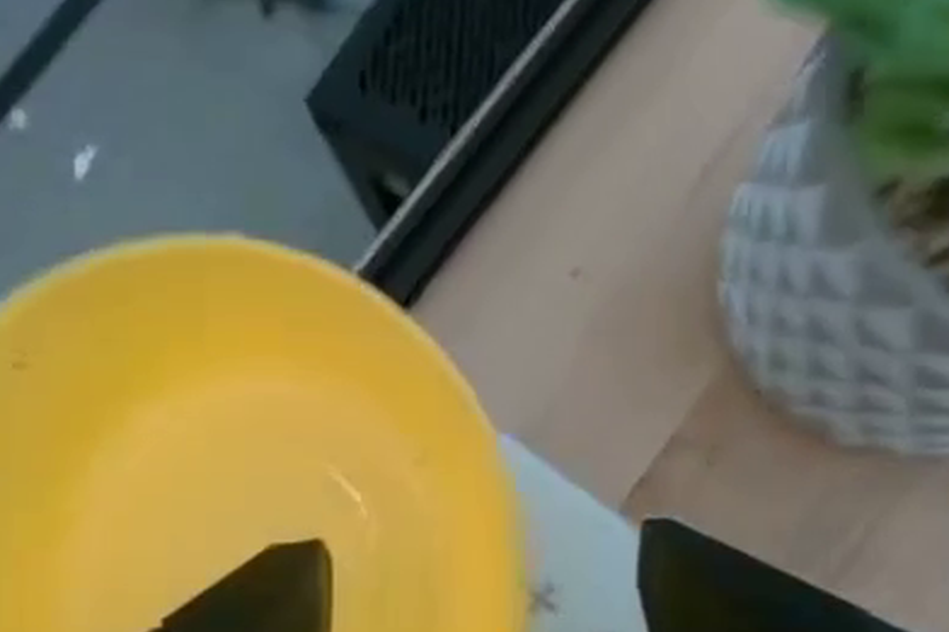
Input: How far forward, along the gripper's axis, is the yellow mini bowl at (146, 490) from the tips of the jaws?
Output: 5.7 cm.
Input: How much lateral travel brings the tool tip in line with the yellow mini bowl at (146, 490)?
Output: 6.7 cm left.
